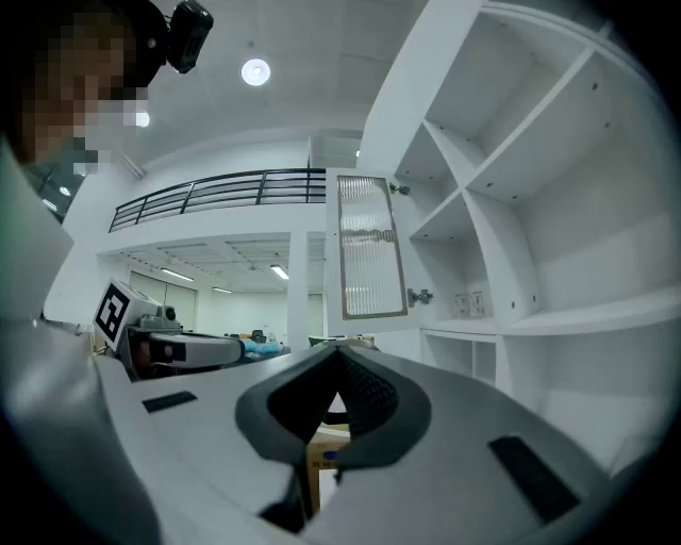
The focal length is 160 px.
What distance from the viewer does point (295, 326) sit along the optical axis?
67.53 inches

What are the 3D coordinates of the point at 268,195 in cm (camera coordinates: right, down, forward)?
(-113.7, -113.8, 225.0)

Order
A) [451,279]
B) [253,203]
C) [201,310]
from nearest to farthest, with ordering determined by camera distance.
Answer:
1. [451,279]
2. [253,203]
3. [201,310]

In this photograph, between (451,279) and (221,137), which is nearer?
(451,279)

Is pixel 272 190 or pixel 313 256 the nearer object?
pixel 272 190

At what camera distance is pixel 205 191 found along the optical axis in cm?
222.0

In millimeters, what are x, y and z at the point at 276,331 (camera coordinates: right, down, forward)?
(-2121, 2032, 4786)

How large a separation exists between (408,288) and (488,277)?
10.64 inches

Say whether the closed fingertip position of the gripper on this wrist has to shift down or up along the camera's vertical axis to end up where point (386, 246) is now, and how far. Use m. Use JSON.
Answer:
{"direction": "up", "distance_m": 0.129}

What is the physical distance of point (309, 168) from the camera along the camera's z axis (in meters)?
2.47

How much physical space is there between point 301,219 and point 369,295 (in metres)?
1.80

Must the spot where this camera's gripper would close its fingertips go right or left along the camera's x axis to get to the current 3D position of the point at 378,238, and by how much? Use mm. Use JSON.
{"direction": "right", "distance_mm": 133}

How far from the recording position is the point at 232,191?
2215 mm

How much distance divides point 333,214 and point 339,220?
34mm

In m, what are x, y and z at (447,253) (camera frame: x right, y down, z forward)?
(0.408, -0.057, 0.558)

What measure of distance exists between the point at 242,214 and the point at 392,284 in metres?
2.27

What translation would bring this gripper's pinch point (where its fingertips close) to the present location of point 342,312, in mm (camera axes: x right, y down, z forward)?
(7, 77, 362)

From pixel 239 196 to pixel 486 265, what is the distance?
300.2cm

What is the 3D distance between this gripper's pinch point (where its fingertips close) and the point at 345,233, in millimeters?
465

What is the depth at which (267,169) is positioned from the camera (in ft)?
7.90

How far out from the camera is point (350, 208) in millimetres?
568

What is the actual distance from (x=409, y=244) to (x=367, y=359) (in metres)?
0.53

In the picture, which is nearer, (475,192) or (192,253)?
(475,192)

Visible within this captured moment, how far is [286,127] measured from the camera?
8.341 ft

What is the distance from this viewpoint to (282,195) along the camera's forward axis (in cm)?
229.7

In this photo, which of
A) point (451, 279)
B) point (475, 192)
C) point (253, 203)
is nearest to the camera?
point (475, 192)

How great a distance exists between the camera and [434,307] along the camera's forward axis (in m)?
0.50
